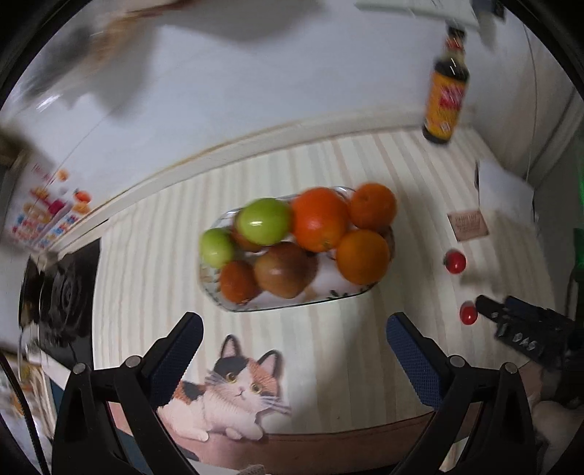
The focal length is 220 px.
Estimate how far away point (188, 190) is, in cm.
42.0
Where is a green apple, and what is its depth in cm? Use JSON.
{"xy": [264, 221], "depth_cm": 23.6}
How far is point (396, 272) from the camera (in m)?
0.28
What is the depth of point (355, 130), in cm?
37.3
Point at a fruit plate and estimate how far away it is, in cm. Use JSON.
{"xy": [329, 286], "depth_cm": 27.7}
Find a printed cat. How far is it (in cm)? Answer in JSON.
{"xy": [240, 388], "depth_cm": 26.1}
